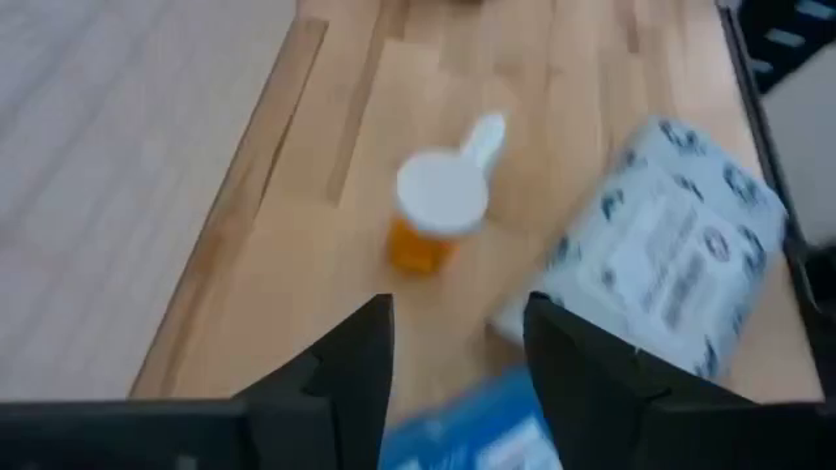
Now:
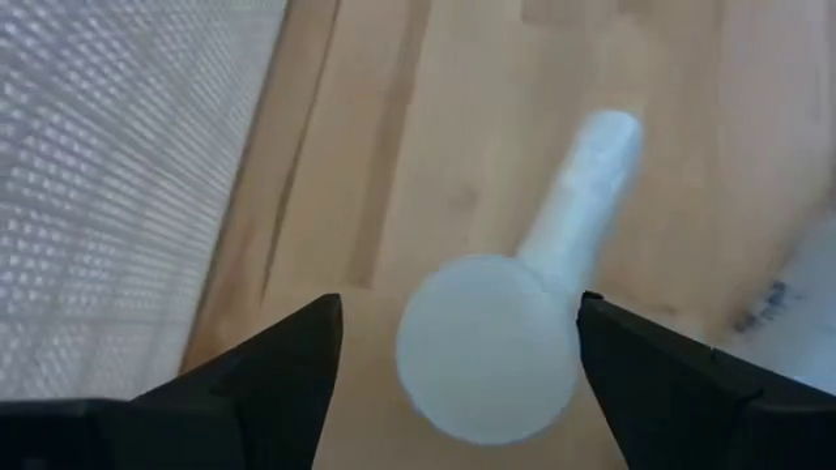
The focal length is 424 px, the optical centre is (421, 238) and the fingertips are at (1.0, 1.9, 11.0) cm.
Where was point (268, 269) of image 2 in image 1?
[264, 188]
